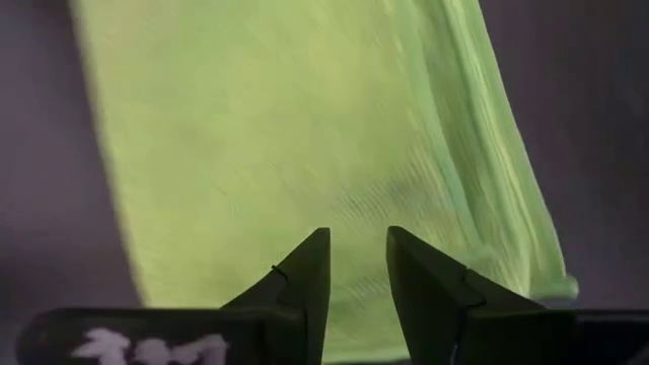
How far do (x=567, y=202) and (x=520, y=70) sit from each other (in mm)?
54

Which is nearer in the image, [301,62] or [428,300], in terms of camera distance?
[428,300]

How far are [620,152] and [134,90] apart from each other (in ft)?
0.664

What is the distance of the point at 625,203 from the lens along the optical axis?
0.121 m

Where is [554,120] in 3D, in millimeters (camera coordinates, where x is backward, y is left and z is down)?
(-125, -88, -25)

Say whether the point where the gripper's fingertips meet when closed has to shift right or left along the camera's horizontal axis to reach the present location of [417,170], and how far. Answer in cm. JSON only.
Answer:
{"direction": "right", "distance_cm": 2.5}

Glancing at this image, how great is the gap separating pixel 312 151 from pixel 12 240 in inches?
6.33

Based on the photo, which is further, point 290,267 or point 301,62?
point 301,62

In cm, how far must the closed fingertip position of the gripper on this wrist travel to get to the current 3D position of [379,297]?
3.6

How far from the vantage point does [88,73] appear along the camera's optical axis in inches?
6.11

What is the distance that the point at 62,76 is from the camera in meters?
0.158

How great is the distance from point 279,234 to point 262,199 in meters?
0.017

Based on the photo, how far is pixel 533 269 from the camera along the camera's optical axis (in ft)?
0.401

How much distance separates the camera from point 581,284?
0.124 metres

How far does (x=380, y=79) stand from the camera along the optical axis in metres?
0.132

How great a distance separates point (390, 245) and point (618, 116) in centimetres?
10.3

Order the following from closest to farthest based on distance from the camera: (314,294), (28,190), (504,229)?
1. (314,294)
2. (504,229)
3. (28,190)

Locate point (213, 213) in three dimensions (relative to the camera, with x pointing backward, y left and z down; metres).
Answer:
(-0.143, 0.049, 0.012)

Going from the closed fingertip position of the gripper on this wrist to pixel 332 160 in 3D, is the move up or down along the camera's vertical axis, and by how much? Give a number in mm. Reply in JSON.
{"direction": "up", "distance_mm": 29}

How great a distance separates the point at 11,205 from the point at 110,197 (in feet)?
0.188

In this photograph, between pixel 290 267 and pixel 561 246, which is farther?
pixel 561 246

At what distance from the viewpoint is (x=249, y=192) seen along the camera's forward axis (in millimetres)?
140

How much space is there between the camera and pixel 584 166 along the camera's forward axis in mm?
124

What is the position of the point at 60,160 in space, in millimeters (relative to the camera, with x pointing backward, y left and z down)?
(-159, 130, -12)

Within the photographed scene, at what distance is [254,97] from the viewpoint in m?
0.140

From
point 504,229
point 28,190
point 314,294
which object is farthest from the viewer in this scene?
point 28,190

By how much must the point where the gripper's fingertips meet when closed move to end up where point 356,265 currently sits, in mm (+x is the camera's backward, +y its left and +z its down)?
(-23, -2, 14)
